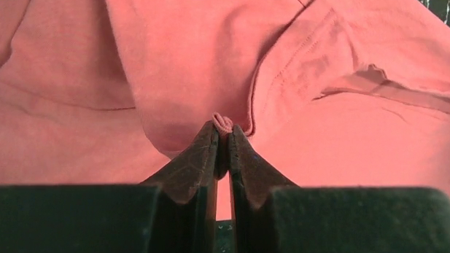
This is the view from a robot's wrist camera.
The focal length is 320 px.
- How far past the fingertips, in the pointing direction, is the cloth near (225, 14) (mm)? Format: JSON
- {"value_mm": 97}
